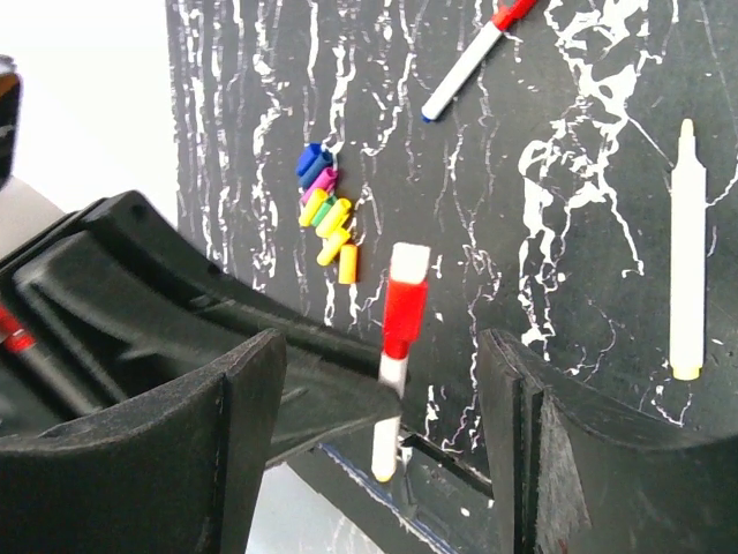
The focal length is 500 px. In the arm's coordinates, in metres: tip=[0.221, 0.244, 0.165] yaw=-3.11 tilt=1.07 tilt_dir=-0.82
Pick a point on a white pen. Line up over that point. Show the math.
White pen: pixel (686, 277)
Spot straight below the gripper: (617, 286)
Offset right in the image ≈ 0.033 m
Offset up in the image ≈ 0.009 m
Image right, in the arm's axes = (cos(yaw), sin(yaw)) = (cos(-3.11), sin(-3.11)) = (-1.000, -0.032)
Image up, in the arm's axes = (-sin(yaw), cos(yaw)) = (0.032, -1.000)
Move = offset right × image right + offset up × image up = 0.033 × (-1.000, -0.032) + 0.009 × (0.032, -1.000) = (-0.033, -0.010) m
Target = tip + move = (0.221, 0.244) + (-0.033, -0.010) = (0.188, 0.234) m
Length of the move = √((-0.033)² + (-0.010)²) = 0.034 m
Lined up already (within 0.02 m)? 0.034 ≥ 0.02, so no
